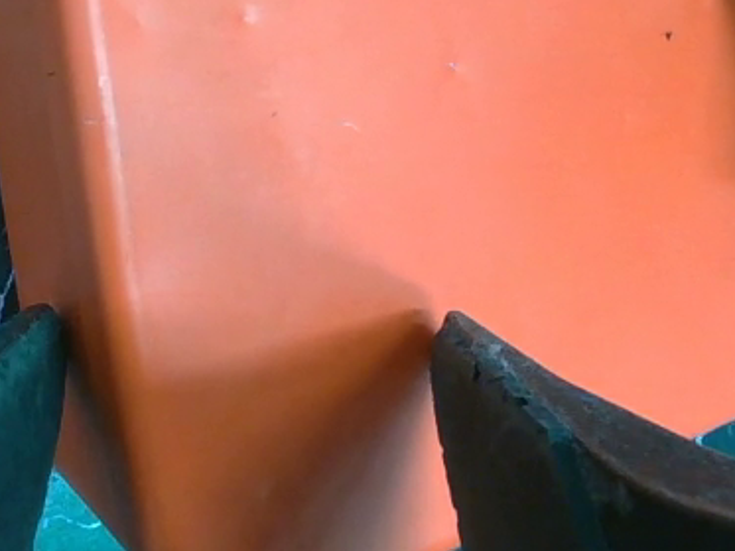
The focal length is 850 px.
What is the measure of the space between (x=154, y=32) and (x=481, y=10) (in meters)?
0.060

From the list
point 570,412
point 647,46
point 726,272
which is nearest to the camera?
point 570,412

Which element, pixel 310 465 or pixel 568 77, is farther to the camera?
pixel 568 77

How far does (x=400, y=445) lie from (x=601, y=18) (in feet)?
0.290

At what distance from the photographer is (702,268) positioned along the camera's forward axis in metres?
0.190

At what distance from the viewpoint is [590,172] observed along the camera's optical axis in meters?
0.167

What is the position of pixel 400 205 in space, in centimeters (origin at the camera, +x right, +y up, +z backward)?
(0.5, 1.2, -14.3)

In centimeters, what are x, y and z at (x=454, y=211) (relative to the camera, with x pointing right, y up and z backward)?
(1.4, 1.1, -15.0)

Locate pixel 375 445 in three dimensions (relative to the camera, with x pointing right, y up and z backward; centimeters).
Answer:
(0.1, -2.8, -14.5)

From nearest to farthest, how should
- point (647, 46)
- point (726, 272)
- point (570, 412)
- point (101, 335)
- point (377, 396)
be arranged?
point (570, 412) → point (101, 335) → point (377, 396) → point (647, 46) → point (726, 272)

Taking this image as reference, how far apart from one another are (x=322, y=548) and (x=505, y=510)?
44mm

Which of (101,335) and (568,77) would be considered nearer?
(101,335)

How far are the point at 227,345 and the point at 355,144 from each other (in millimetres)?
38

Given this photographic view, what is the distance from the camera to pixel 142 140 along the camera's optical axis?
4.56 inches

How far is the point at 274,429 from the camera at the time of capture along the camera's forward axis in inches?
5.28

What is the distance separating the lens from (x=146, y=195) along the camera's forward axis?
0.117m

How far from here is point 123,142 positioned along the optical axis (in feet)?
0.374

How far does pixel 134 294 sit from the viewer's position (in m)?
0.118

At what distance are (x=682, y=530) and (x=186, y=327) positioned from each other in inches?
2.99

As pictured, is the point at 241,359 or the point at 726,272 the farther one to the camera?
the point at 726,272

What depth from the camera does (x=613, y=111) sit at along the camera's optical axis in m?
0.170

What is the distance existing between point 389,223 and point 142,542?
6.3 centimetres

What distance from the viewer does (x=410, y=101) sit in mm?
141
